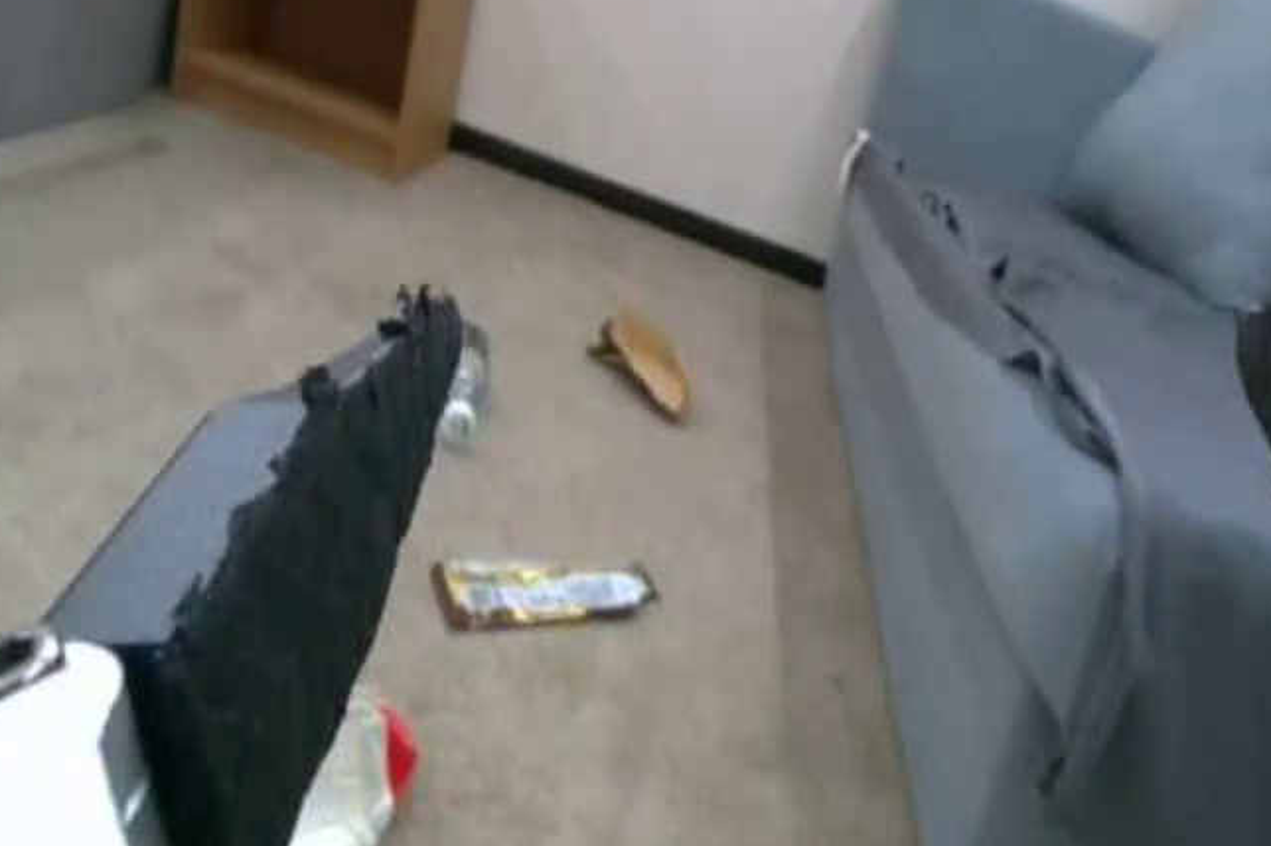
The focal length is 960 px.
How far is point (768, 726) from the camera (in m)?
0.825
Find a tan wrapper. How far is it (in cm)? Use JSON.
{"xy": [646, 361], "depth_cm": 128.9}
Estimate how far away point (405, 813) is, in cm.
62.5
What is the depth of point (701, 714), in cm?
80.5
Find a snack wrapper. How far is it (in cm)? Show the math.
Pixel: (545, 590)
Endpoints: (439, 595), (656, 595)
Apparent size = 656 - 439 = 217 px
Actual size ≈ 19.7 cm
Distance from the camera = focal length · actual size / apparent size = 960 · 19.7 / 217 = 87.2 cm
